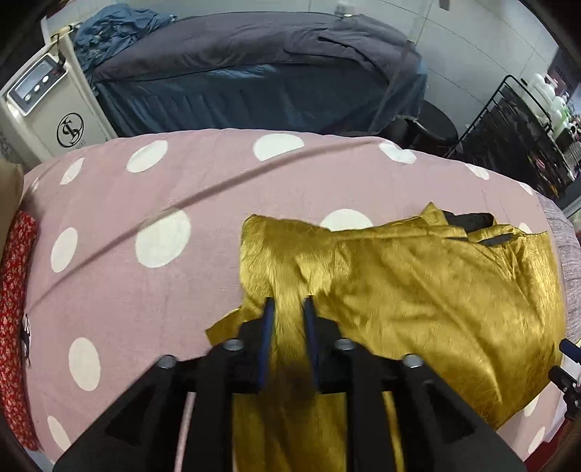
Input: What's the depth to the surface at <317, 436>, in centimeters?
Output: Around 9.8 cm.
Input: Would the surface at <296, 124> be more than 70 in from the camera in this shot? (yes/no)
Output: No.
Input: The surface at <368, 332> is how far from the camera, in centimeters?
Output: Around 14.6 cm.
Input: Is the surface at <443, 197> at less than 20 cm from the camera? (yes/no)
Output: No.
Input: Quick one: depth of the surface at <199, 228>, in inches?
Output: Around 9.0 in.
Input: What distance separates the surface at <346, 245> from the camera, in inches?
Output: Estimated at 7.1 in.
